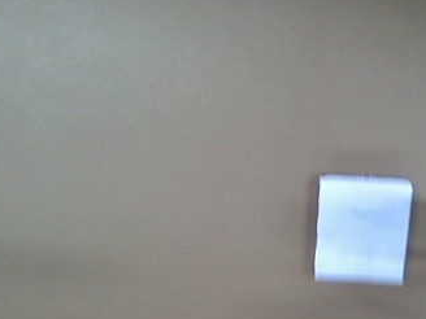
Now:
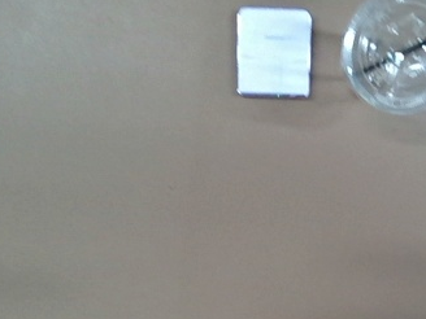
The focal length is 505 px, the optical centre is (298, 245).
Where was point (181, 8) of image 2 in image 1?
[248, 173]
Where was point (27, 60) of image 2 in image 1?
[52, 234]
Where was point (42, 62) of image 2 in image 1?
[70, 237]
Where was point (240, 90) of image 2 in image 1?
[318, 272]
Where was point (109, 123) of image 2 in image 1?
[151, 308]
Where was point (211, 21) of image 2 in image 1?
[284, 188]
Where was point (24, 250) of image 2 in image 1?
out of view
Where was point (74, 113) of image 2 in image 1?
[108, 296]
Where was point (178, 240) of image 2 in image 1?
out of view
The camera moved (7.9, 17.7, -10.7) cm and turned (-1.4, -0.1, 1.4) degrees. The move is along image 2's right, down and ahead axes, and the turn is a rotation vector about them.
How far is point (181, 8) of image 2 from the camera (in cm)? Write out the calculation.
Match in image 1: (248, 173)
Lens distortion: small
Corrected for the turn = (248, 173) rotated by (1.4, 0.1, -1.4) degrees = (247, 162)
Disparity in y = 162 - 8 = 154 px
Pixels from centre = 162 - 245 = -83 px
Depth = (focal length · move down - pixels from centre · move ahead) / disparity = (505 · 17.7 - (-83) · (-10.7)) / 154 = (8938.5 - 888.1) / 154 = 8050.4 / 154 = 52.3 cm
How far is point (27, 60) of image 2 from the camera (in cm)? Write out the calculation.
Match in image 1: (52, 234)
Lens distortion: small
Corrected for the turn = (52, 234) rotated by (1.4, 0.1, -1.4) degrees = (53, 228)
Disparity in y = 228 - 60 = 168 px
Pixels from centre = 228 - 245 = -17 px
Depth = (focal length · move down - pixels from centre · move ahead) / disparity = (505 · 17.7 - (-17) · (-10.7)) / 168 = (8938.5 - 181.9) / 168 = 8756.6 / 168 = 52.1 cm
